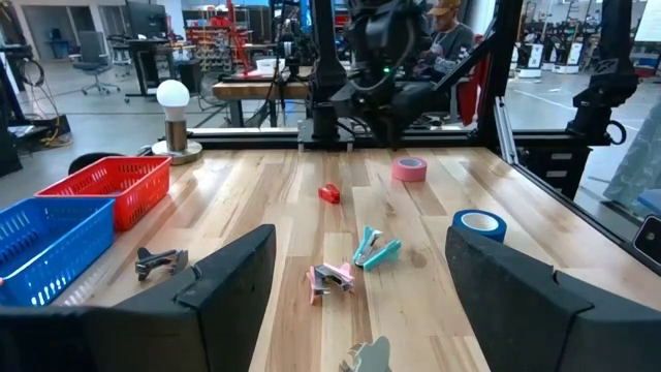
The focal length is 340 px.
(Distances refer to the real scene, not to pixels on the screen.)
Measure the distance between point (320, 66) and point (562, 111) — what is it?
3306 millimetres

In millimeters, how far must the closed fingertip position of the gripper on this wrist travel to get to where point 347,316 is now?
226

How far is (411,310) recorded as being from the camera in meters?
0.32

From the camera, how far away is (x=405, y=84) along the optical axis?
53.5 cm

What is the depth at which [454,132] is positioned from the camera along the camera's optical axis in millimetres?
773

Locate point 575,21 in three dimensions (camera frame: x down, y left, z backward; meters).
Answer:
(-1.992, -2.871, -3.913)

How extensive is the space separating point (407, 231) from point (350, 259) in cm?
9.6

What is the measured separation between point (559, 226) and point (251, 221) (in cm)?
41.9

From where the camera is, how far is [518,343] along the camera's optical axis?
0.239 feet

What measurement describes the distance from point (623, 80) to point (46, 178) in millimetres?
3495

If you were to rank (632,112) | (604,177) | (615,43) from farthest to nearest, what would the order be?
(632,112) → (604,177) → (615,43)

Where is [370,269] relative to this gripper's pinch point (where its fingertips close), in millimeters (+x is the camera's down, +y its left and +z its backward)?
(69, -31, -263)

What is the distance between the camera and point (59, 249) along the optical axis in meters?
0.33

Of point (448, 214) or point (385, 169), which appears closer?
point (448, 214)

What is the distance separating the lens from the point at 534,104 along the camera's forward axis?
10.880 feet

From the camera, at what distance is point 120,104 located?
14.937 feet

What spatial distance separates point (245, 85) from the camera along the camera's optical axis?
1318mm

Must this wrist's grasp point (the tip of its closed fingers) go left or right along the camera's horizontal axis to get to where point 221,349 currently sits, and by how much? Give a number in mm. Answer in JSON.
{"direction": "left", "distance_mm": 33}

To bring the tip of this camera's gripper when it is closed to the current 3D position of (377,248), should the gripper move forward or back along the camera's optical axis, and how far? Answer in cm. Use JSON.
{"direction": "forward", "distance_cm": 29.8}

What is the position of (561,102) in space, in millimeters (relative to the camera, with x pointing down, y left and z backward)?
(-881, -2315, -3359)

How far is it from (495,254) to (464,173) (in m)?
0.57

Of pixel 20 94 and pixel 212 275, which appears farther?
pixel 20 94

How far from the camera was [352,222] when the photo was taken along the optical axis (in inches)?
18.26

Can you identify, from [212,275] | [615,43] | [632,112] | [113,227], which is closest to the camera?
[212,275]

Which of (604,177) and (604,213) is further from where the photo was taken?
(604,177)

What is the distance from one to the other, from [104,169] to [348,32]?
44.2 cm

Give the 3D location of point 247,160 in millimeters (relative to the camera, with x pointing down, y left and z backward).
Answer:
(-60, 176, -688)
